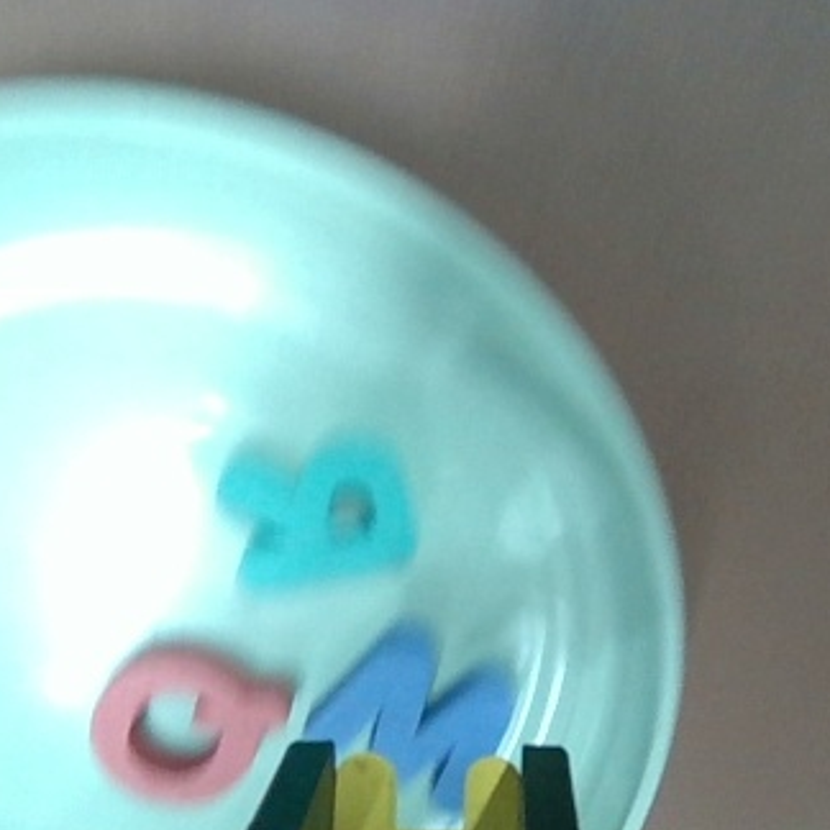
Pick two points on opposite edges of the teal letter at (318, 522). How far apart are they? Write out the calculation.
Physical span ≈ 2.4 cm
Opposite edges: (308, 458), (328, 580)
Apparent span = sqrt((328 - 308)^2 + (580 - 458)^2) = 124 px
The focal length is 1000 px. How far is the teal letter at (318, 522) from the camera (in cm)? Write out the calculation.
Depth = focal length * physical span / apparent span = 1000 * 2.4 / 124 = 19.4 cm
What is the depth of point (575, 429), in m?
0.173
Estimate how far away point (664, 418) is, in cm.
19.9
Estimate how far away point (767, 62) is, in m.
0.183
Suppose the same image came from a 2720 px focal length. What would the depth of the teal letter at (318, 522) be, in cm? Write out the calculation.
Depth = focal length * physical span / apparent span = 2720 * 2.4 / 124 = 52.6 cm
